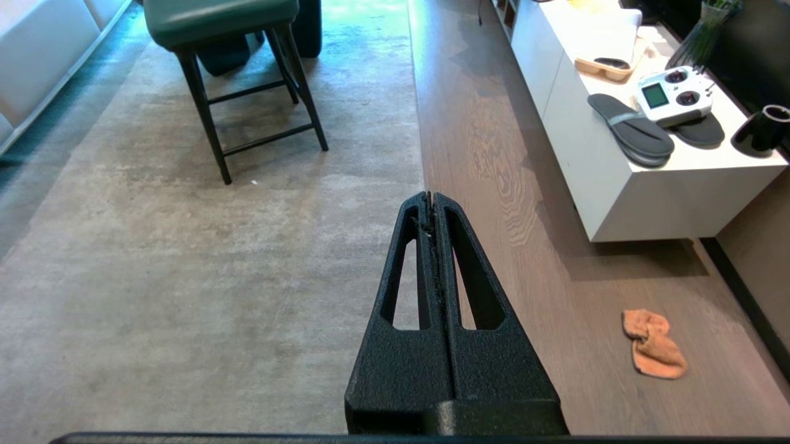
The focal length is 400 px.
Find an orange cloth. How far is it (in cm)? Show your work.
Position in the image: (659, 361)
Edges: (632, 353), (668, 336)
Size in the image = sqrt((668 - 632)^2 + (353 - 336)^2) = 40 px
Real size: about 10.3 cm
Distance = focal length * real size / size in the image = 400 * 10.3 / 40 = 103.0 cm
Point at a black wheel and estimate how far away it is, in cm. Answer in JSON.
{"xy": [305, 26], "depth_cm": 193.3}
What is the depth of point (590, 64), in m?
1.18
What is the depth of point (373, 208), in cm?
144.2
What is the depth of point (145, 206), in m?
1.48
